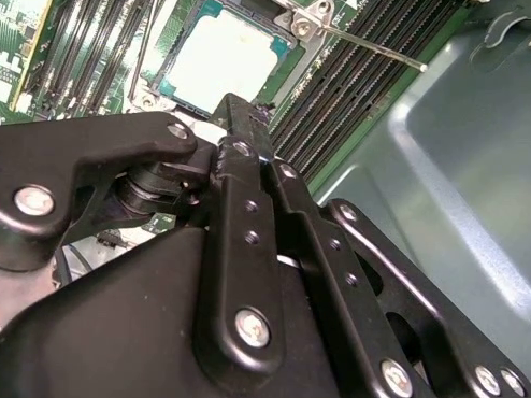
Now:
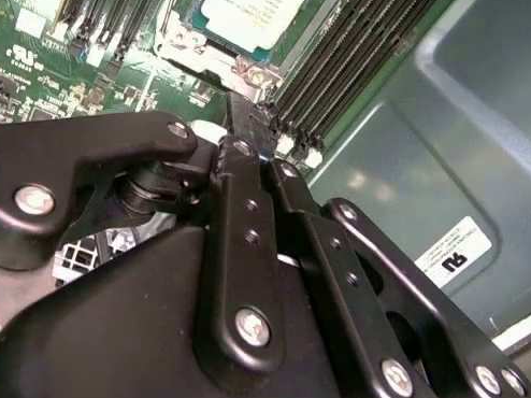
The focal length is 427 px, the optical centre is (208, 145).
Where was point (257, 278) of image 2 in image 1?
on the gripper
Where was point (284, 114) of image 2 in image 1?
hidden
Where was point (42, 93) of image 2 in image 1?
hidden
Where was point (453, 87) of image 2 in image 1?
[422, 162]
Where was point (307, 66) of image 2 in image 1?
[279, 128]
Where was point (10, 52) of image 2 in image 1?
out of view
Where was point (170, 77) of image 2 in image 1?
hidden
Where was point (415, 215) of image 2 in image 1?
hidden
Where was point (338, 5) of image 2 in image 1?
[308, 72]
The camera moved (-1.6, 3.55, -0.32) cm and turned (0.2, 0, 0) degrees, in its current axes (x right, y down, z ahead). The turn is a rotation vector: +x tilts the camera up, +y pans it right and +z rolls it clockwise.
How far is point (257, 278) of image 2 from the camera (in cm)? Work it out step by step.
Same point in image 1: it moves with the camera, so can't triangulate
Depth by eye: about 7.3 cm
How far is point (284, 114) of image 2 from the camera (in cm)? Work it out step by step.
Same point in image 1: hidden, so can't triangulate
Depth by eye: about 24.8 cm
